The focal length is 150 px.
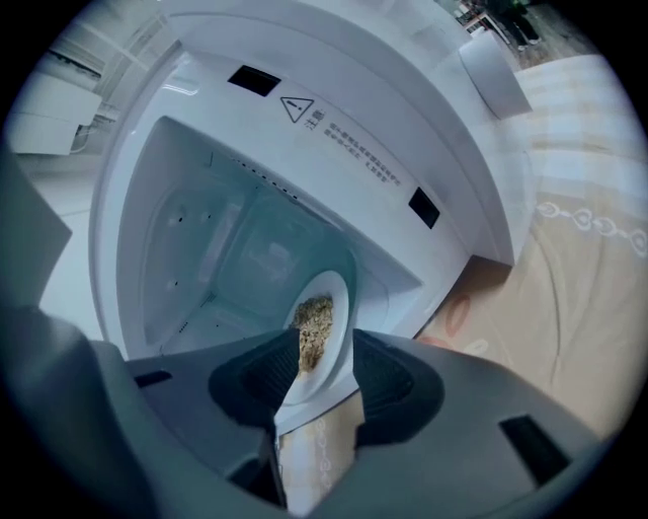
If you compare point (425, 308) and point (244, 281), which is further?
point (244, 281)

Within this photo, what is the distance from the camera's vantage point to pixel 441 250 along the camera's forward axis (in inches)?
2.95

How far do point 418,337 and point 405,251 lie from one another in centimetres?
9.0

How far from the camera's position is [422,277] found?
0.257ft

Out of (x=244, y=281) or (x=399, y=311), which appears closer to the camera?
(x=399, y=311)

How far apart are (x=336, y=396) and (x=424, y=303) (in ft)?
0.372

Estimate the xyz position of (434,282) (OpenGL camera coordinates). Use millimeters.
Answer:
(68, -15, -82)

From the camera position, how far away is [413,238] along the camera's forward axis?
0.069 meters

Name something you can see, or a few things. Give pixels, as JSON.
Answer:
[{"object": "plate", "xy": [330, 344]}]

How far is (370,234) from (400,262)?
0.076 ft

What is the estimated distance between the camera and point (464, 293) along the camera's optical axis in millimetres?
92

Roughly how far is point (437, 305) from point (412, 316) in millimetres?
22

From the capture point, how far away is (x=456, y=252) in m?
0.077

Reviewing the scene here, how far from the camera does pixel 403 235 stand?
0.068 meters

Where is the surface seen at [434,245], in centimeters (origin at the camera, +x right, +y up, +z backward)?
(6.1, 0.6, -7.3)

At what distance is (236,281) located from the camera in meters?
0.297

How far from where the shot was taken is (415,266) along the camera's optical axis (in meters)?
0.075
